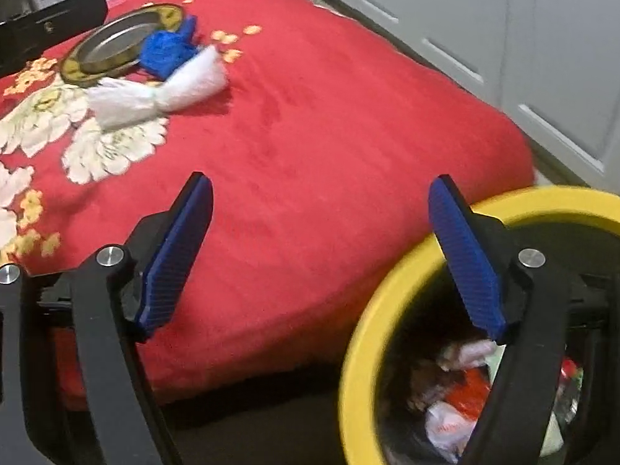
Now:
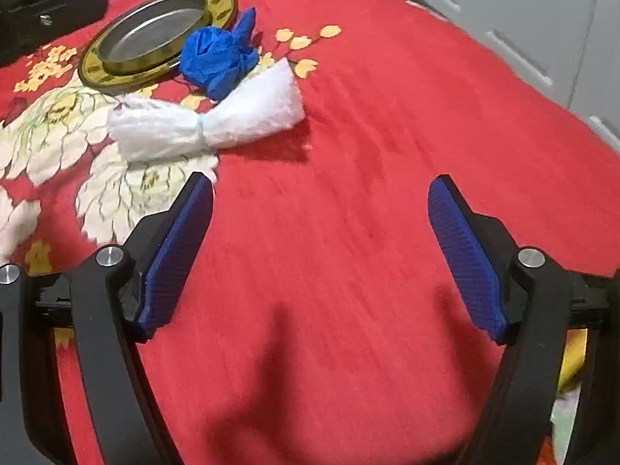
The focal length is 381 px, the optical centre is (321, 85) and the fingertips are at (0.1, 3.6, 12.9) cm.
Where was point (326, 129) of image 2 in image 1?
[243, 93]
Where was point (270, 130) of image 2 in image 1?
[203, 93]
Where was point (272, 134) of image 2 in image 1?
[205, 97]
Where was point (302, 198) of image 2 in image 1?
[226, 142]
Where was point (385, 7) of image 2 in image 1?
[294, 10]
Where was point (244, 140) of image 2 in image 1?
[185, 102]
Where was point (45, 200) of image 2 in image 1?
[37, 164]
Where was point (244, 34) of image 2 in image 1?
[188, 34]
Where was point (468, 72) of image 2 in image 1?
[350, 48]
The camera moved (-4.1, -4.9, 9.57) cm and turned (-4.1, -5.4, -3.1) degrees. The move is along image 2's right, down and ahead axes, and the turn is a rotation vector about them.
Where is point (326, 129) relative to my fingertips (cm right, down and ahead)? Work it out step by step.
Same point in image 1: (243, 93)
Lens distortion: small
Corrected for the turn = (243, 93) rotated by (4.1, 5.4, 3.1) degrees = (280, 63)
Shift in y = 63 − 129 = -66 px
Pixels from centre = 63 − 85 = -22 px
Depth = (focal length × move down − pixels from centre × move ahead) ÷ shift = (381 × (-4.9) − (-22) × 9.57) ÷ (-66) = (-1866.9 − (-210.54)) ÷ (-66) = -1656.36 ÷ (-66) = 25.1 cm
Right of the camera = (x − centre x) × depth ÷ focal length = (326 − 321) × 25.1 ÷ 381 = 0.3 cm
Down from the camera = (y − centre y) × depth ÷ focal length = (129 − 85) × 25.1 ÷ 381 = 2.9 cm
From the fingertips = (right, down, depth) − fingertips = (0.3, 2.9, 25.1) − (0.1, 3.6, 12.9) = (0.2, -0.7, 12.2) cm
Is that point where the fingertips would close? no
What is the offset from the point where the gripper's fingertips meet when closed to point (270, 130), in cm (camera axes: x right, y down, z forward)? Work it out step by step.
Same point in image 1: (203, 93)
Lens distortion: small
Corrected for the turn = (203, 93) rotated by (4.1, 5.4, 3.1) degrees = (242, 61)
Shift in y = 61 − 130 = -69 px
Pixels from centre = 61 − 85 = -24 px
Depth = (focal length × move down − pixels from centre × move ahead) ÷ shift = (381 × (-4.9) − (-24) × 9.57) ÷ (-69) = (-1866.9 − (-229.68)) ÷ (-69) = -1637.22 ÷ (-69) = 23.7 cm
Right of the camera = (x − centre x) × depth ÷ focal length = (270 − 321) × 23.7 ÷ 381 = -3.2 cm
Down from the camera = (y − centre y) × depth ÷ focal length = (130 − 85) × 23.7 ÷ 381 = 2.8 cm
From the fingertips = (right, down, depth) − fingertips = (-3.2, 2.8, 23.7) − (0.1, 3.6, 12.9) = (-3.3, -0.8, 10.8) cm
Is that point where the fingertips would close? no
